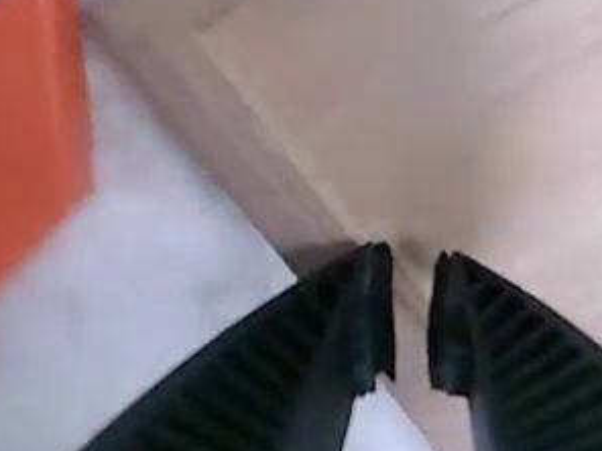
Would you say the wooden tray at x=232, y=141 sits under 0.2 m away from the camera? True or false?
true
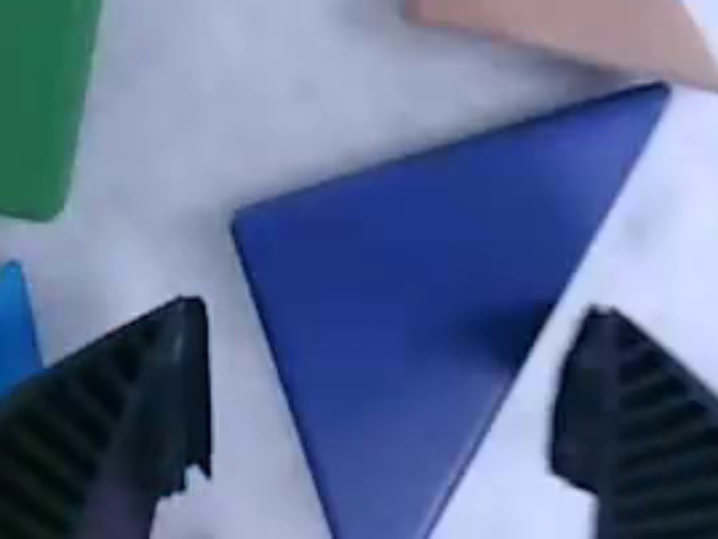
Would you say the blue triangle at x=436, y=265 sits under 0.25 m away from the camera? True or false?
true
